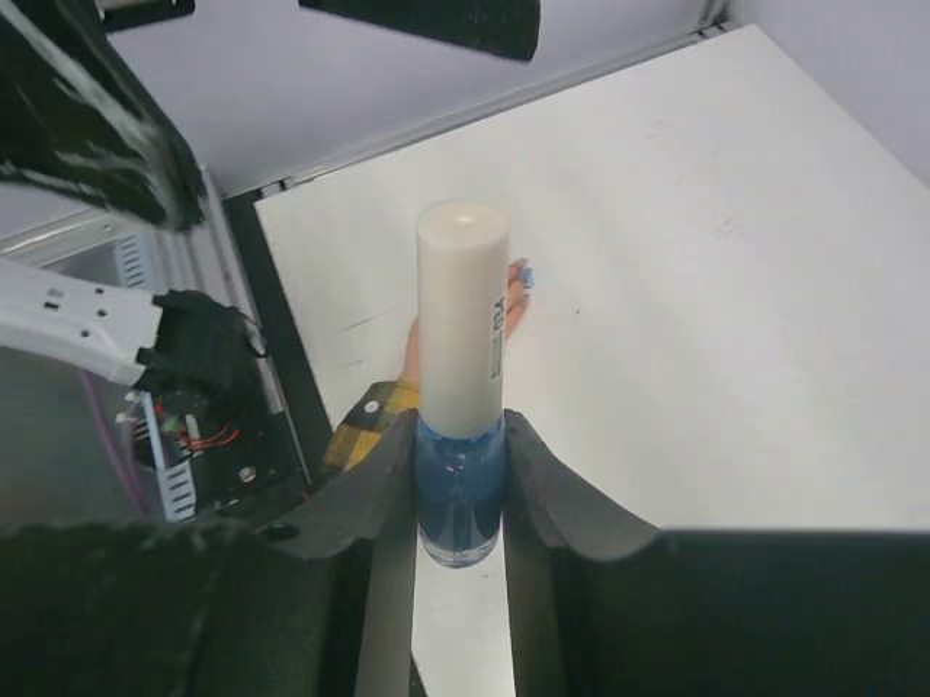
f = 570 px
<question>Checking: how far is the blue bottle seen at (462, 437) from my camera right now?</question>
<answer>4.4 inches</answer>
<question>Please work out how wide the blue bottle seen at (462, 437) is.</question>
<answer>0.6 inches</answer>
